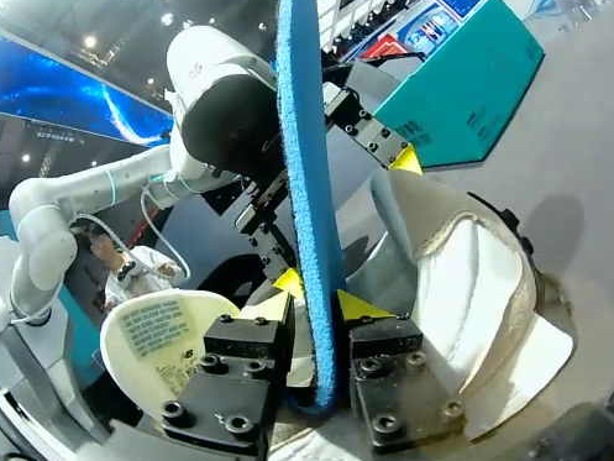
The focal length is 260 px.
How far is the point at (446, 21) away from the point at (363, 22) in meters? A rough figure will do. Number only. 2.4
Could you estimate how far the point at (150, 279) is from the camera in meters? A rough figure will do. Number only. 1.3
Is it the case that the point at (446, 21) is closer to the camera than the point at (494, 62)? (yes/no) No.
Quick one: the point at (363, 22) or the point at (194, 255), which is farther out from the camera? point at (363, 22)
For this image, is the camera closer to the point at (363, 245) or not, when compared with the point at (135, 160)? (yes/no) Yes.
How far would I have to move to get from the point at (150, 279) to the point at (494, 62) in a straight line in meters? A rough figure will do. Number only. 1.7
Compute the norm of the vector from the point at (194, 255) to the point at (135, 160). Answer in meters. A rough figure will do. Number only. 2.3
